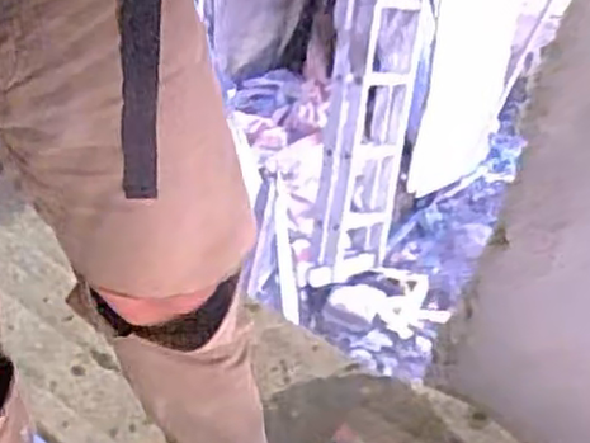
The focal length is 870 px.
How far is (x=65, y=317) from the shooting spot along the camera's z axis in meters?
1.456

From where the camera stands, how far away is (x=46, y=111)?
59.7 cm

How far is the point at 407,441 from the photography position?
1310 mm

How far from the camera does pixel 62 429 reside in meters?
1.292

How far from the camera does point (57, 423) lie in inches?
51.02

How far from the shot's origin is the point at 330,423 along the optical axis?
1.329 meters

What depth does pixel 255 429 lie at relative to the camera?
1.079 meters

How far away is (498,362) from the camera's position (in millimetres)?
1278

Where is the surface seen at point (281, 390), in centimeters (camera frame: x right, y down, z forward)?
(-2.8, 27.2, 143.1)

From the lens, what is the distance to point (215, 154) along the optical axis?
746mm

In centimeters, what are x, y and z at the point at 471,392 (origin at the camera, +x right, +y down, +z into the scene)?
(24.1, 25.2, 136.9)

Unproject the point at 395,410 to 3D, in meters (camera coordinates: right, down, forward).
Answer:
(0.136, 0.280, 1.355)
